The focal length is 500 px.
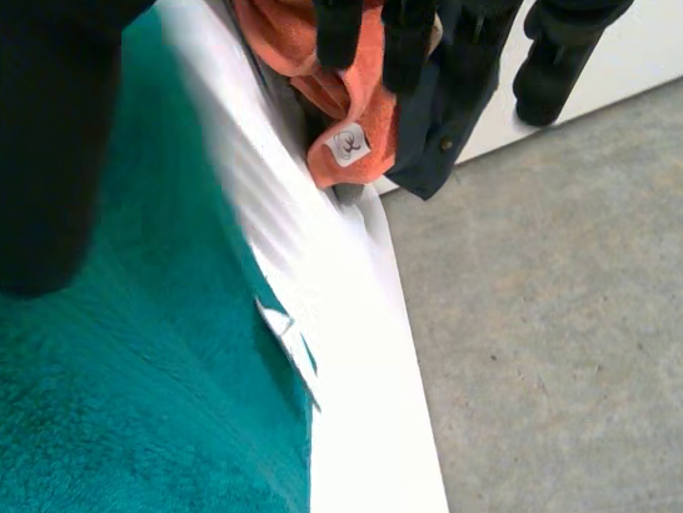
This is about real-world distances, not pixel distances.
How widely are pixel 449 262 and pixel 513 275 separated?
3.92 inches

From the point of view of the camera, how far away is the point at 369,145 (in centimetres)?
44.3

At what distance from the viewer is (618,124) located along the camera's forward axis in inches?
30.96

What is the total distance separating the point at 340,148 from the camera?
441mm

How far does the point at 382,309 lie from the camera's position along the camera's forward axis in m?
0.574

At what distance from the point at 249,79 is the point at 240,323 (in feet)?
0.757

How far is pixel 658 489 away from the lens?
502 mm

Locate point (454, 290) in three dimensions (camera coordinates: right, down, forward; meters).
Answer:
(0.166, 0.051, 0.735)

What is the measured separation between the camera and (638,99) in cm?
79.8

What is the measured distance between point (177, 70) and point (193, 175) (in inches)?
2.73

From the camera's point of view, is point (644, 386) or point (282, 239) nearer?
point (282, 239)

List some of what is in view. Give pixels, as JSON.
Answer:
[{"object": "towel", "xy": [109, 439]}]

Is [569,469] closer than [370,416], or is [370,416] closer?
[370,416]

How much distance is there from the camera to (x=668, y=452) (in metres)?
0.517

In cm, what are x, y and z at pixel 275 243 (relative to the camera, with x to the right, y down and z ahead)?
(-4.4, -0.9, 33.0)

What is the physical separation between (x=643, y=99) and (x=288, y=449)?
2.680 ft

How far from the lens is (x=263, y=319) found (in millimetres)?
274

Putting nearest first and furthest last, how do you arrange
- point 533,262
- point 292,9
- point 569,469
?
point 292,9, point 569,469, point 533,262
